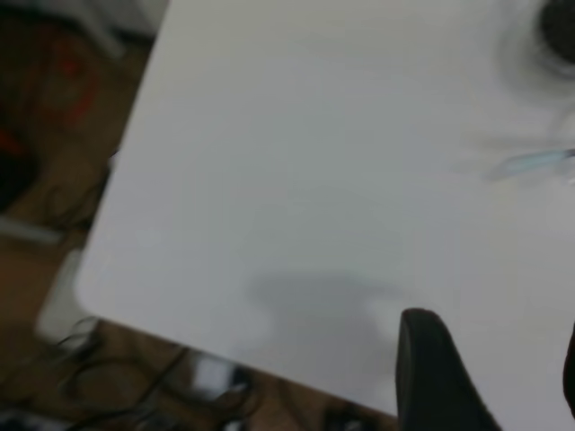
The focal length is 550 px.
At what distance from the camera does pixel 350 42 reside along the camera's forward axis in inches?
21.68

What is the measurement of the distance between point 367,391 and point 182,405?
3.462 ft

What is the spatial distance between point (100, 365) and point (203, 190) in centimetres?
111.8

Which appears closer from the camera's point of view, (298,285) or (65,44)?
(298,285)

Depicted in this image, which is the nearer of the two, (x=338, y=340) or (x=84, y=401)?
(x=338, y=340)

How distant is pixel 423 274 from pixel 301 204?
0.432 ft

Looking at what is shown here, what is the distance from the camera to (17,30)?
1.75 metres

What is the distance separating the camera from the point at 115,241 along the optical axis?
54.9 cm

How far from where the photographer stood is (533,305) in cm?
48.8

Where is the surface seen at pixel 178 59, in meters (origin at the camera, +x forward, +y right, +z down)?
(0.571, -0.119, -0.168)

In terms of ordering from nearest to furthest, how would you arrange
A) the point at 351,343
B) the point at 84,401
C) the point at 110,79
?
the point at 351,343 < the point at 84,401 < the point at 110,79

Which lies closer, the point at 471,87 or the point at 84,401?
the point at 471,87

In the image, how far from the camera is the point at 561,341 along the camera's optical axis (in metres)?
0.48

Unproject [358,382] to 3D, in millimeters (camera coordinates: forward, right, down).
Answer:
(498, 59, 146)

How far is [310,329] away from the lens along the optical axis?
511 mm

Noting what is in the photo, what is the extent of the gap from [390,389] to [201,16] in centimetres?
41.4

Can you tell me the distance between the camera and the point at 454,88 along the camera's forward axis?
53.0cm

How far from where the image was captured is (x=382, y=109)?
1.757ft

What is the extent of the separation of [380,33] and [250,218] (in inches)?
8.83

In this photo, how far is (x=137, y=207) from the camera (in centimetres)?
55.2

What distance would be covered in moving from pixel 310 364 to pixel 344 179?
17.7cm

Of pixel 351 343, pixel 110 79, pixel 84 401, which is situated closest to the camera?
pixel 351 343

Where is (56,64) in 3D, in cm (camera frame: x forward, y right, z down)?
(171.2, -73.1, -48.7)
